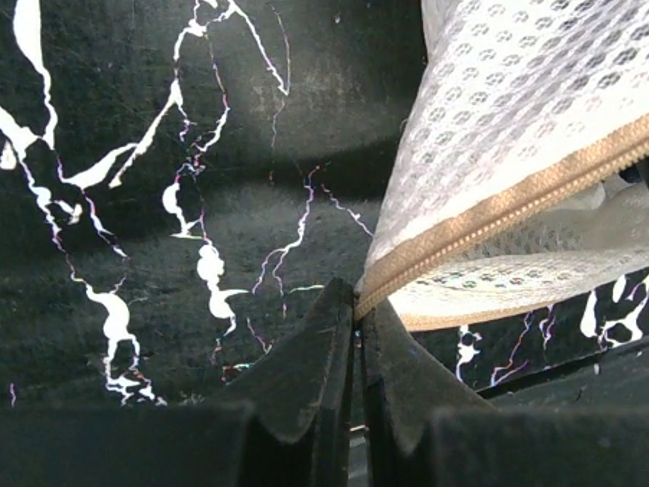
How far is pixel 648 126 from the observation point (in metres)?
0.095

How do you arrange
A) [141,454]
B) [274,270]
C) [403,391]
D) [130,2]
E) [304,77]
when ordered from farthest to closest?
1. [274,270]
2. [304,77]
3. [130,2]
4. [403,391]
5. [141,454]

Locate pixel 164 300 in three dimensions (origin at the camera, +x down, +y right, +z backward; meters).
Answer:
(0.018, -0.052, -0.207)

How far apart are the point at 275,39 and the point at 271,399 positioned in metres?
0.127

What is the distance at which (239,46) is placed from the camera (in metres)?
0.179

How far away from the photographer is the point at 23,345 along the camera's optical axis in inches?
7.85

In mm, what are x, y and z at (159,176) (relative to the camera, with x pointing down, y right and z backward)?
(-20, -49, -189)

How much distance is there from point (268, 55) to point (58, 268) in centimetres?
8.9

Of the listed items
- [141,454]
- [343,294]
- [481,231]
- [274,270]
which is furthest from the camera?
[274,270]

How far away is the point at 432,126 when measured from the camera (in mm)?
115

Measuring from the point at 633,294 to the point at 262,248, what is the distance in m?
0.179

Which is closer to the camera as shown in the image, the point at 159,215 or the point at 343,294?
the point at 343,294

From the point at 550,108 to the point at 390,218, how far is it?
0.116 ft

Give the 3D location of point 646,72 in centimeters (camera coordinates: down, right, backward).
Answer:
(-2.8, 5.2, -9.7)

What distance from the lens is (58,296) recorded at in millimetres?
196

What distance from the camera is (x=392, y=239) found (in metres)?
0.115

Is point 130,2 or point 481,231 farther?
point 130,2

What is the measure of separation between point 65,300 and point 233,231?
5.5 centimetres

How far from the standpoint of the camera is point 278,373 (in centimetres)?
9.2

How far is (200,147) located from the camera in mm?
189

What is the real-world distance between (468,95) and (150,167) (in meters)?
0.108

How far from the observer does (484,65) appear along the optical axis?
11.2cm

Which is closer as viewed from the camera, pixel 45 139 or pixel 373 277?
pixel 373 277
